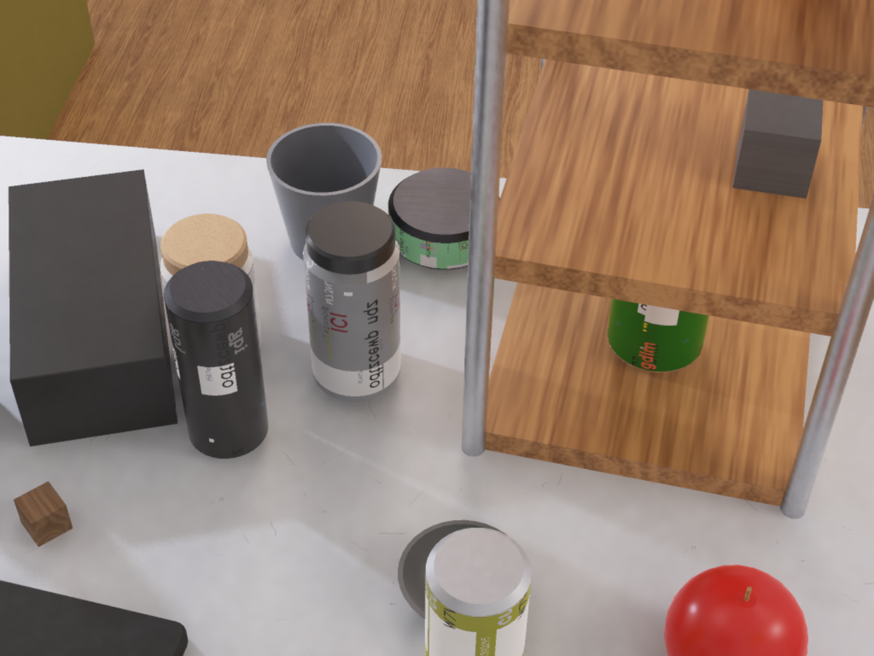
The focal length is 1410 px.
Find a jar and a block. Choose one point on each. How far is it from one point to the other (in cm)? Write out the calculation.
Jar: pixel (353, 300), depth ≈ 88.3 cm
Block: pixel (43, 513), depth ≈ 86.1 cm
Offset across the image ≈ 22.9 cm
Depth offset = 88.3 - 86.1 = 2.2 cm
Total distance = √(offset across the image² + depth offset²) = √(22.9² + 2.2²) = 23.0 cm
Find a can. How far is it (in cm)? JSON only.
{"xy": [433, 217], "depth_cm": 104.0}
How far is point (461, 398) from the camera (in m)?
0.962
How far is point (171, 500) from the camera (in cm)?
89.8
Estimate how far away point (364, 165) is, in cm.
104.7
